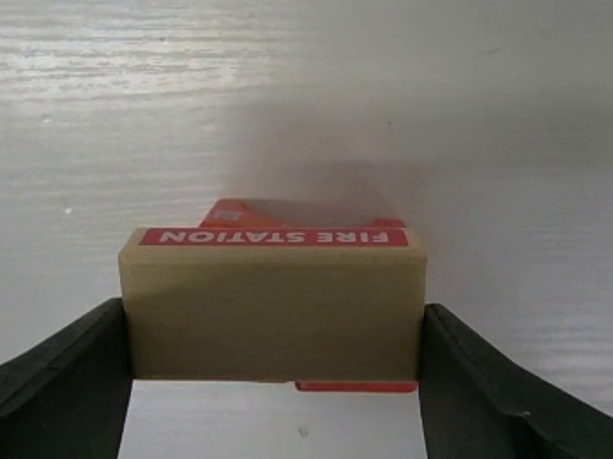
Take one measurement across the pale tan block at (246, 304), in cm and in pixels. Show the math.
Actual span ≈ 6.0 cm
Endpoints: (124, 303), (422, 306)
Apparent span = sqrt((422 - 124)^2 + (306 - 303)^2) = 298 px
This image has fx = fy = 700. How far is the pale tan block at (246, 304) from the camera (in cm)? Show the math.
Depth = focal length * actual span / apparent span = 700 * 6.0 / 298 = 14.1 cm
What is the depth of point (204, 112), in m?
0.210
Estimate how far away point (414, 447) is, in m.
0.235
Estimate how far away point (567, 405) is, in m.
0.091
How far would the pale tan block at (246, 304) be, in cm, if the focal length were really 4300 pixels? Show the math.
Depth = focal length * actual span / apparent span = 4300 * 6.0 / 298 = 86.6 cm
